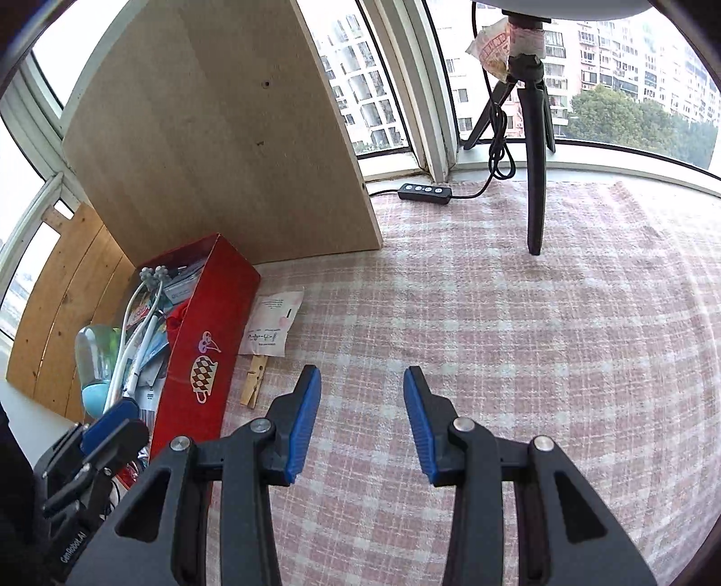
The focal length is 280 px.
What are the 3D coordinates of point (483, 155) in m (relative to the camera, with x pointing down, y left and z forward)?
(-0.193, -0.163, 0.309)

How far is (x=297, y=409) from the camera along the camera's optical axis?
0.290ft

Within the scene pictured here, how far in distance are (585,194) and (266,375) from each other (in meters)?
0.43

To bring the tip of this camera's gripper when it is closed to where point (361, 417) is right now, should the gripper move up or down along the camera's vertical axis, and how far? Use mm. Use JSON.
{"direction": "down", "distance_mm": 61}

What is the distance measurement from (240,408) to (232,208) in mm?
231

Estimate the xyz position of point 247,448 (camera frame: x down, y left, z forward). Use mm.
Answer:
(42, 32, 65)

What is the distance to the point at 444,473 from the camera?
0.06 meters

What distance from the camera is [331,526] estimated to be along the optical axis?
171mm

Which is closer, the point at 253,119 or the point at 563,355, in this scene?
the point at 563,355

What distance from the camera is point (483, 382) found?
0.20 metres

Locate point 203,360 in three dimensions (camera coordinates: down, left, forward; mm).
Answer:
(61, 159, 244)

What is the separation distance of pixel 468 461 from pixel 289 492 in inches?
8.22

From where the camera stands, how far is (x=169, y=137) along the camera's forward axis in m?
0.23

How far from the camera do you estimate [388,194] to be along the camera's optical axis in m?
0.35

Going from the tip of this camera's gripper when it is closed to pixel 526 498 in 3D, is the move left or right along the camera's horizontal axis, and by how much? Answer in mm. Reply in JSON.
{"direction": "right", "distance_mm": 45}

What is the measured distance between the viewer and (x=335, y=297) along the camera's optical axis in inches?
11.48

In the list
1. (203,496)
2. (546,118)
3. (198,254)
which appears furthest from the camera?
(198,254)

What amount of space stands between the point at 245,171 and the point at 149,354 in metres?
0.22

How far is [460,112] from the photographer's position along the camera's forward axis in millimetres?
282

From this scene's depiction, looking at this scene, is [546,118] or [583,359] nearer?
[583,359]

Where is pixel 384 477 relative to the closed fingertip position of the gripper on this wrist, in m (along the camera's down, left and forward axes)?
(0.102, -0.016, 0.055)

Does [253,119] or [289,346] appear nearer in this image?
[253,119]

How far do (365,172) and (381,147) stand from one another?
4.8cm

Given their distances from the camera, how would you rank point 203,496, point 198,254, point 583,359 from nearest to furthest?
point 203,496 → point 583,359 → point 198,254

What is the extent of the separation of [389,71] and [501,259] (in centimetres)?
25.2

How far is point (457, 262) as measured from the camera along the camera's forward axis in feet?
0.86

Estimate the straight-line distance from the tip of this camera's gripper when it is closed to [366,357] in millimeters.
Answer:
116
